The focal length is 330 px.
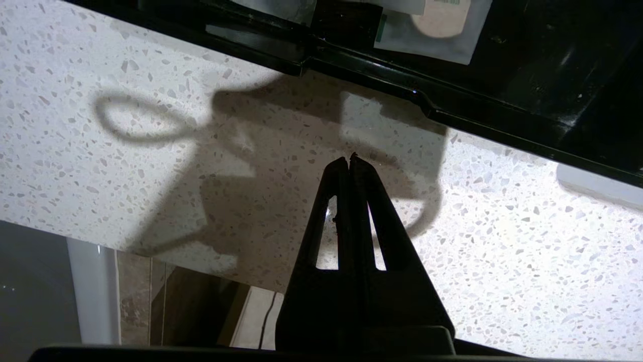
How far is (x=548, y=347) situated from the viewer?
23.1 centimetres

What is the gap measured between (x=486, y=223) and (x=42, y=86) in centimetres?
25.0

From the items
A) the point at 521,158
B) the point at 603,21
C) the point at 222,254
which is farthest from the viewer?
the point at 222,254

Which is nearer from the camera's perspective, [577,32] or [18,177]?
[577,32]

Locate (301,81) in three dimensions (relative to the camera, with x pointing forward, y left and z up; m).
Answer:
(0.156, 0.009, 0.050)

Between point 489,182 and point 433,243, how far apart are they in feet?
0.158

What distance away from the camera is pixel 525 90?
0.140 meters

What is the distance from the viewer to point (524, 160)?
166mm

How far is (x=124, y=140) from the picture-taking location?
18.0 cm

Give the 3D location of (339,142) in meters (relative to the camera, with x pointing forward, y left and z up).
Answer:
(0.170, -0.010, 0.022)

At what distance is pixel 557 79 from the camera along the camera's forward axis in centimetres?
13.7

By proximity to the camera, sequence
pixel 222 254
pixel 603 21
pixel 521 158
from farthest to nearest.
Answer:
pixel 222 254 > pixel 521 158 > pixel 603 21

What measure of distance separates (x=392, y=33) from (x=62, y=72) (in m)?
0.162

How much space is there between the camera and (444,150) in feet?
0.549

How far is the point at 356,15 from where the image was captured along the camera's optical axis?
129mm

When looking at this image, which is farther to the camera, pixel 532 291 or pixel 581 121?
pixel 532 291

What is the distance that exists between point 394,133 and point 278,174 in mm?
66

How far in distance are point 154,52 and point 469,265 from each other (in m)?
0.210

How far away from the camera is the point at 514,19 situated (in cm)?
12.8

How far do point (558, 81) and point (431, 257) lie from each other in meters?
0.114

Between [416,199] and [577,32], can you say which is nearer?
[577,32]

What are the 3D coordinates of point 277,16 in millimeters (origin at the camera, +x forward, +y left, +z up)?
(132, 18, 68)

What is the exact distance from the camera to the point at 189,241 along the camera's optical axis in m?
0.212
